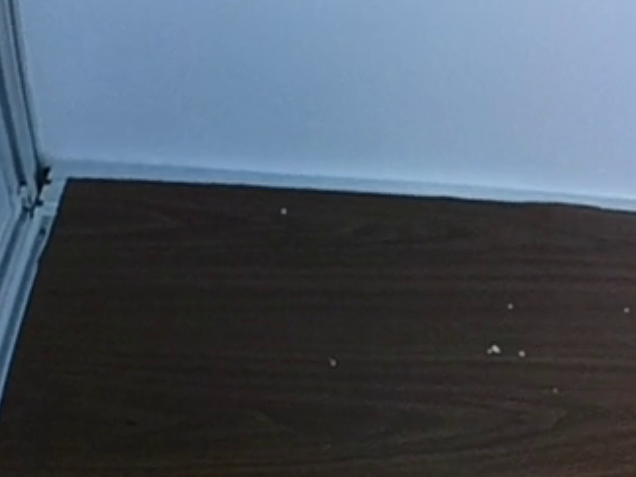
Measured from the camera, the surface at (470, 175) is 632 millimeters away.
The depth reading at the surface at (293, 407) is 435 millimeters.
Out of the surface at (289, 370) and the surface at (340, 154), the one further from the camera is the surface at (340, 154).
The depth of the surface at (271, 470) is 401 millimeters.
